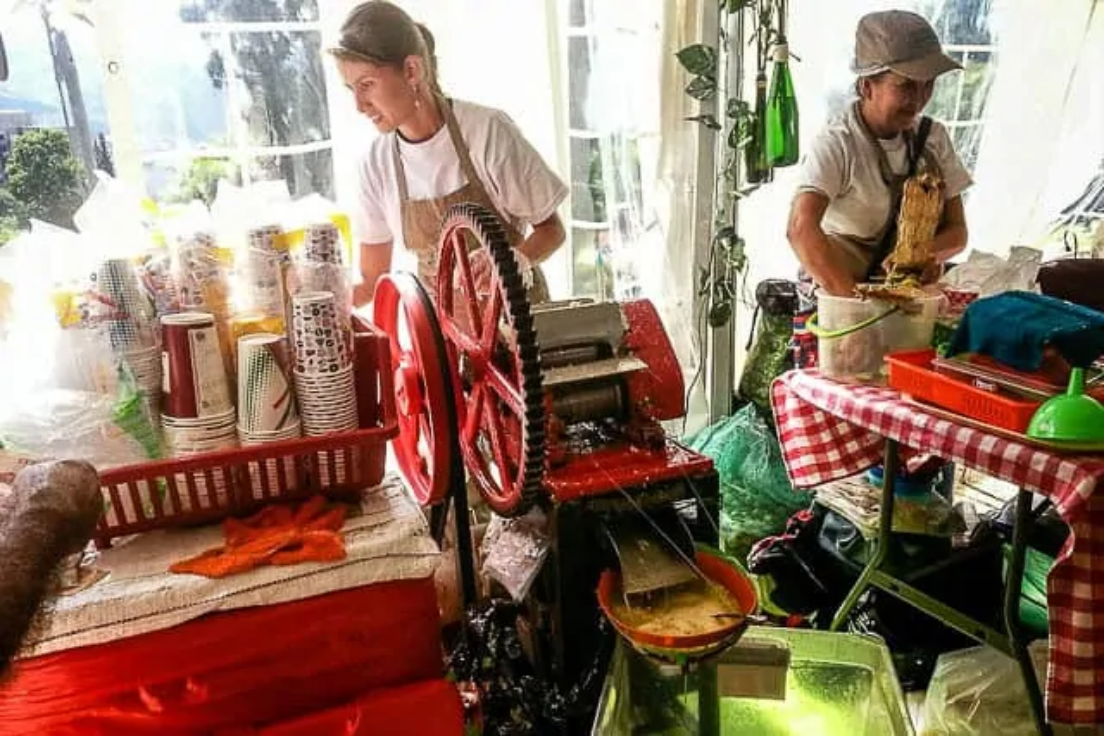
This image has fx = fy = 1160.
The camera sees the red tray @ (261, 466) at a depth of 191.2 centimeters.
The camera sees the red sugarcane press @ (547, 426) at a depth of 203.0 centimeters.
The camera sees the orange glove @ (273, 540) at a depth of 185.8 centimeters.
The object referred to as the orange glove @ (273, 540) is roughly 29.1 centimeters long.
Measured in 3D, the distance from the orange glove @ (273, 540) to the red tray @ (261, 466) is 13.1 centimeters.
